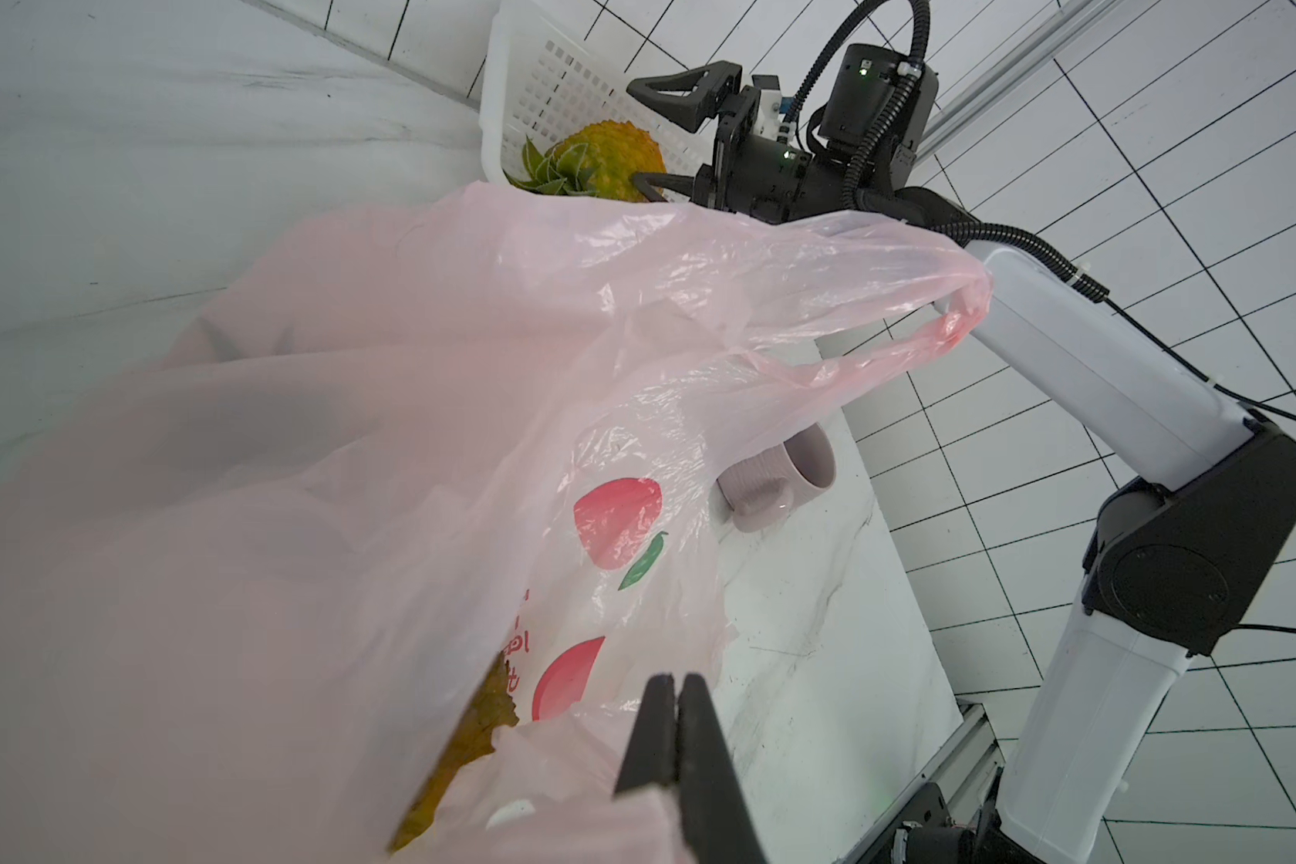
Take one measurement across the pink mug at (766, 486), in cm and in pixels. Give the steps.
Actual size ≈ 12.0 cm
Endpoints: (730, 505), (832, 453)
Size in pixels = √((832 − 730)² + (505 − 453)²) = 114 px
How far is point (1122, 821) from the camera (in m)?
0.583
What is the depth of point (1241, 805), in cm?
52.0
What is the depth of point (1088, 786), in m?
0.348
